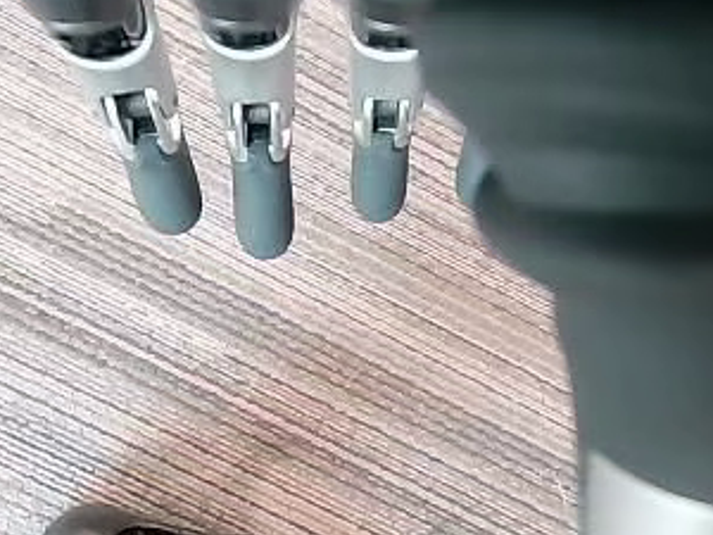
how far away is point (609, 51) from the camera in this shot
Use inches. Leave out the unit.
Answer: 2.0
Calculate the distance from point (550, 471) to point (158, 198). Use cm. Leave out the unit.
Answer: 35.0
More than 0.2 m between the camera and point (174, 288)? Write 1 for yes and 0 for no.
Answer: 1
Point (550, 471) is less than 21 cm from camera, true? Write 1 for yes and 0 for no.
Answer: 0
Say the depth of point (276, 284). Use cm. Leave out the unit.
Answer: 43.7
